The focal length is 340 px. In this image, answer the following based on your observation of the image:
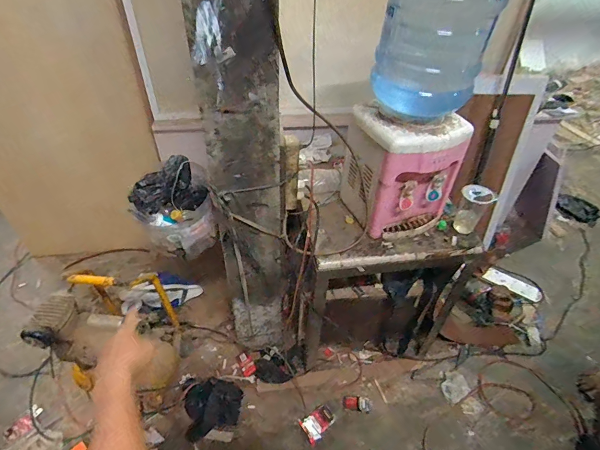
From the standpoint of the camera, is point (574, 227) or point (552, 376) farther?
point (574, 227)

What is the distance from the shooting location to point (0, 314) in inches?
63.88

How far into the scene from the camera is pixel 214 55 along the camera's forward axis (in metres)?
0.710

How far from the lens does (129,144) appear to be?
1.595 metres

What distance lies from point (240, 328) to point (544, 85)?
1.788 metres

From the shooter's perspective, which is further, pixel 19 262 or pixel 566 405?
pixel 19 262

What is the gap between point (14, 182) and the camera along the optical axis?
5.323 ft

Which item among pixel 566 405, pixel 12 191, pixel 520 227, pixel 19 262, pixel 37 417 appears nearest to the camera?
pixel 37 417

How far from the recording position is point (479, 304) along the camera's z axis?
1688mm

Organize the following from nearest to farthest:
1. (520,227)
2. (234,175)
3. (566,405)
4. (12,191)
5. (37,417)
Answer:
(234,175) < (37,417) < (566,405) < (12,191) < (520,227)

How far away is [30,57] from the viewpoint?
1.310 m

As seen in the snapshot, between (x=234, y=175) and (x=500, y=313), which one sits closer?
(x=234, y=175)

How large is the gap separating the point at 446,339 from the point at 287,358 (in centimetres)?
72.0

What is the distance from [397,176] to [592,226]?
1934 millimetres

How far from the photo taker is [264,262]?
3.795 feet

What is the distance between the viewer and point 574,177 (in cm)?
229.8

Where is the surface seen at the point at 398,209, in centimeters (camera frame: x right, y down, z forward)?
(30.1, -4.7, 107.6)

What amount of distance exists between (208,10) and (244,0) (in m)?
0.072

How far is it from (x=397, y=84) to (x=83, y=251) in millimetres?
1824

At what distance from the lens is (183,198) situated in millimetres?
1078

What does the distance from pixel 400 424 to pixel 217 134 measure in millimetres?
1264

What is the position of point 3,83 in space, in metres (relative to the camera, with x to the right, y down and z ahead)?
(-1.201, -0.572, 1.352)

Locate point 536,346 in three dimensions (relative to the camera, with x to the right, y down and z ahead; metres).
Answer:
(1.049, 0.540, 1.578)
